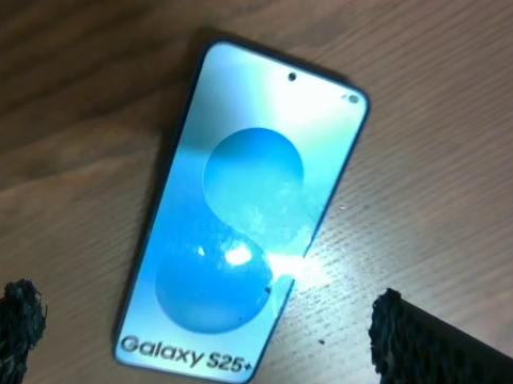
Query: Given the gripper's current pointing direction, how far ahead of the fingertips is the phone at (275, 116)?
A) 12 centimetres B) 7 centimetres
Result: B)
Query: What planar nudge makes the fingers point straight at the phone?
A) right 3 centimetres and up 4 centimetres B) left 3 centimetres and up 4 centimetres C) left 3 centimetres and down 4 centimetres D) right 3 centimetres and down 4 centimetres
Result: A)
